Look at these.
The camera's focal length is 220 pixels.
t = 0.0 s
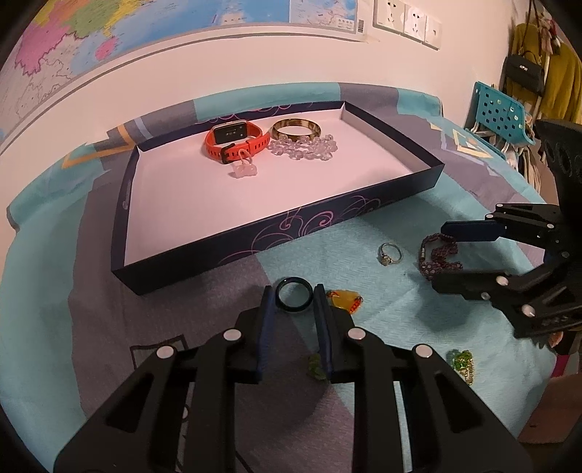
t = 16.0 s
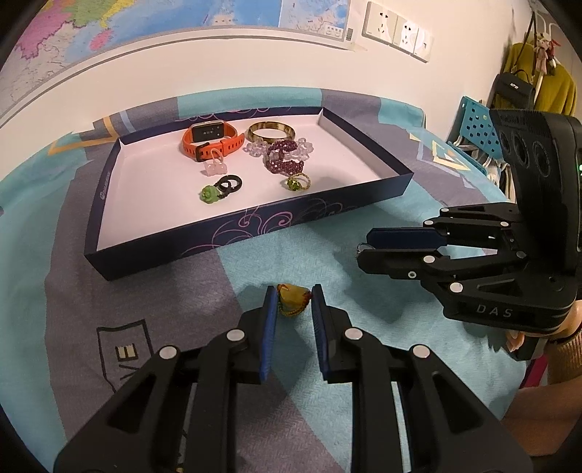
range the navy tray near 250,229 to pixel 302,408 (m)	0.120
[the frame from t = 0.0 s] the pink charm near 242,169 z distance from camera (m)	0.197
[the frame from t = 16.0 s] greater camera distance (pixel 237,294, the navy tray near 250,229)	navy tray near 250,229
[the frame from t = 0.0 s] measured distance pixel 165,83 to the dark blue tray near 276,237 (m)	0.293
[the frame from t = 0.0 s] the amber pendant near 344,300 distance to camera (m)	0.121
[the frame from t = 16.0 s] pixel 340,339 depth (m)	0.078
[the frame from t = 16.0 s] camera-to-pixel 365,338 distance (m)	0.075
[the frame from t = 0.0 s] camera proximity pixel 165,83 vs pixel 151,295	pixel 151,295
